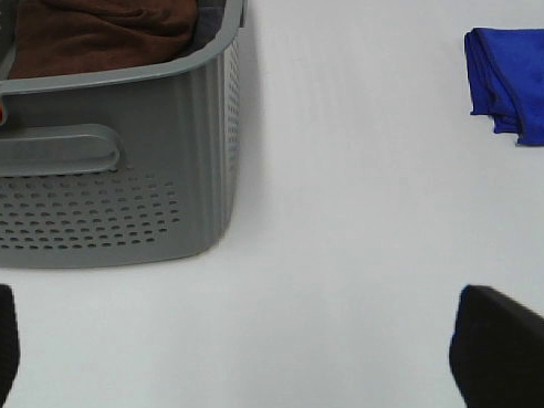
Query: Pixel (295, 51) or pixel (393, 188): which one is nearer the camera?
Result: pixel (393, 188)
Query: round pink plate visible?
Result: No
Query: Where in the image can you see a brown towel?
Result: (102, 9)
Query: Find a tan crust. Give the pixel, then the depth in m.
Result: Not in this picture
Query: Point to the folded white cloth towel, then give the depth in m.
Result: Folded white cloth towel not visible
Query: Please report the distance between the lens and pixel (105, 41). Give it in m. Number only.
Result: 0.501
